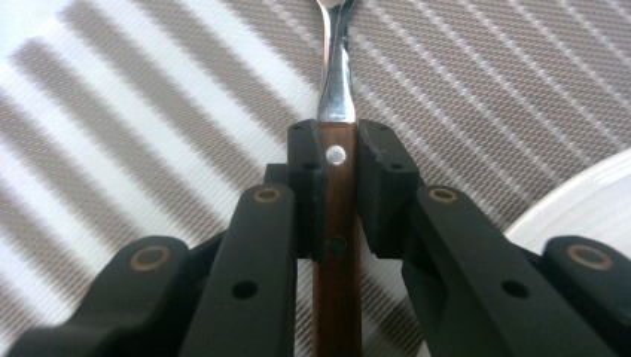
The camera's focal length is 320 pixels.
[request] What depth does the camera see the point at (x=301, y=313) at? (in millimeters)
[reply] roughly 107 millimeters
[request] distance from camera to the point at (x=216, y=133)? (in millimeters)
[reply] roughly 114 millimeters
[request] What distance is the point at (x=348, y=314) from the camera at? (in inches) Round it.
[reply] roughly 4 inches
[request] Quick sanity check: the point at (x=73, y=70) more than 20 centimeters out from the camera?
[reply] no
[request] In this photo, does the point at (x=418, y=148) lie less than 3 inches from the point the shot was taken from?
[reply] no
